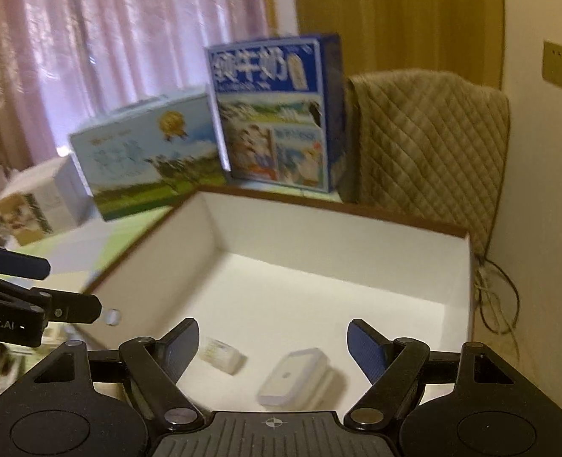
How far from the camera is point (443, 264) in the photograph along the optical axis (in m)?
0.311

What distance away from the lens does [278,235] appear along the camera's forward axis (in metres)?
0.401

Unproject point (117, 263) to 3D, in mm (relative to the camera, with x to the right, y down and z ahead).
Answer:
(-175, 36, 308)

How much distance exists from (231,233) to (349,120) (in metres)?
0.329

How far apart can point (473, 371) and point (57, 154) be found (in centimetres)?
188.2

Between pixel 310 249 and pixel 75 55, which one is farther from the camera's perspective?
pixel 75 55

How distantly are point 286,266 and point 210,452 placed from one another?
38.5 cm

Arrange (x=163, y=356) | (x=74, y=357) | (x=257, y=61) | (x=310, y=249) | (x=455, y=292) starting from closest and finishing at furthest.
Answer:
(x=74, y=357)
(x=163, y=356)
(x=455, y=292)
(x=310, y=249)
(x=257, y=61)

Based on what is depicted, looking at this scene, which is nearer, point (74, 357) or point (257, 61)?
point (74, 357)

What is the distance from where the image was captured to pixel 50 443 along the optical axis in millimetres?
36

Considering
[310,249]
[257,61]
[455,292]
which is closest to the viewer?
[455,292]

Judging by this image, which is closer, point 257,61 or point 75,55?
point 257,61

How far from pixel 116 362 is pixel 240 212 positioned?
0.332 metres

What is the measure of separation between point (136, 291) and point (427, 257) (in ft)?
1.073

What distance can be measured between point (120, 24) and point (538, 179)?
1617 millimetres

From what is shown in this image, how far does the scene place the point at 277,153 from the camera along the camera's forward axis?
567mm

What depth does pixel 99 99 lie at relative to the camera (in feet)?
4.149

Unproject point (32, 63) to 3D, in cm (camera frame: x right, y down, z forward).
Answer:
(-123.6, -86.0, 107.1)

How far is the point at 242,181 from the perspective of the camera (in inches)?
25.06

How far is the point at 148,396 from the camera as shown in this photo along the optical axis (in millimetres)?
60

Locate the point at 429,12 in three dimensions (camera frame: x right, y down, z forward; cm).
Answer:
(31.0, -45.4, 49.7)

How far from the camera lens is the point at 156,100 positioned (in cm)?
52.5

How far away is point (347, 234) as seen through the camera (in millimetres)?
351
